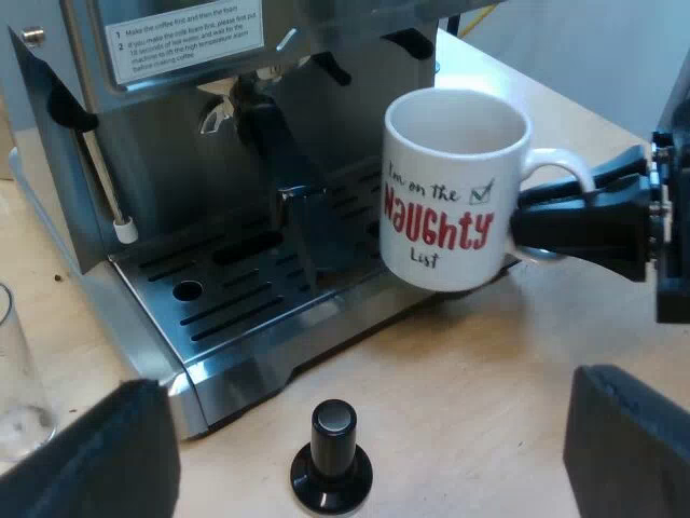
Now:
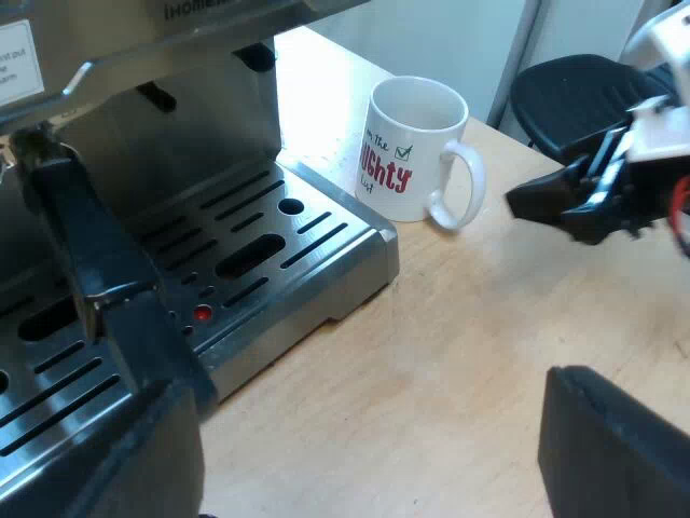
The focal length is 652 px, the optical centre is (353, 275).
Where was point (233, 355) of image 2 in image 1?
[374, 296]
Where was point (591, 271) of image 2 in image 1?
out of view
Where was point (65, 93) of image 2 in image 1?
[277, 49]
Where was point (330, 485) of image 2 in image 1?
[446, 418]
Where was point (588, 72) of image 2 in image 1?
out of view
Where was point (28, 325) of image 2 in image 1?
[219, 254]
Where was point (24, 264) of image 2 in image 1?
[220, 209]
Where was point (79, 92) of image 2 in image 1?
[286, 50]
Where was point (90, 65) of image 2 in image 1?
[295, 31]
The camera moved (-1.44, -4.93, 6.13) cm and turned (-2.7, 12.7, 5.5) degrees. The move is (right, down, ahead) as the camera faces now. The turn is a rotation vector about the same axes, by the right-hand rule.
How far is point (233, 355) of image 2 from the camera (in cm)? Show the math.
In image 1: (374, 296)
Lens distortion: small
Without the rotation = (374, 296) rotated by (2.7, -12.7, -5.5) degrees = (229, 270)
Disparity in y = 270 - 355 = -85 px
Pixels from centre = 270 - 275 = -5 px
Depth = (focal length * move down - pixels from centre * move ahead) / disparity = (652 * (-4.93) - (-5) * 6.13) / (-85) = (-3214.36 - (-30.65)) / (-85) = -3183.71 / (-85) = 37.5 cm
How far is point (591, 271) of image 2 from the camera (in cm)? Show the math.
In image 1: out of view, so can't triangulate
Depth by eye: about 55.1 cm
